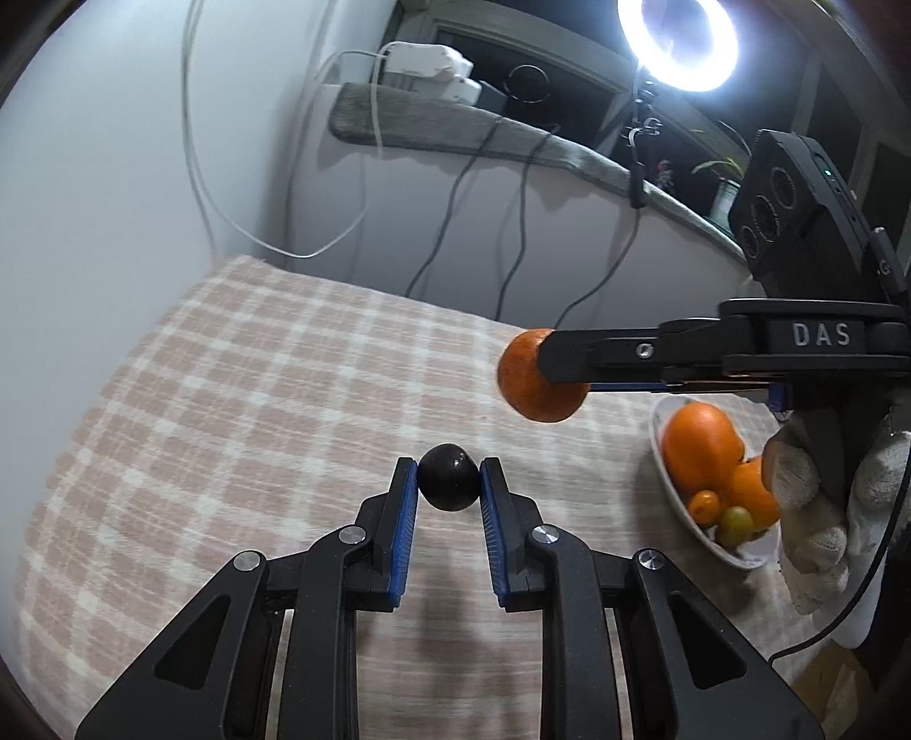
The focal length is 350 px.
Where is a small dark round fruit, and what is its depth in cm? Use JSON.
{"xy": [448, 476], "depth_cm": 11.3}
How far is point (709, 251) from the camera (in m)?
0.439
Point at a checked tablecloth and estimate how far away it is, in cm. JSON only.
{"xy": [227, 399], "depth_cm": 18.6}
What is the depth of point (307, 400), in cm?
20.6
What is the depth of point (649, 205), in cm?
40.2
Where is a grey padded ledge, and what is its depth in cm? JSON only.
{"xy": [455, 130], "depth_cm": 35.4}
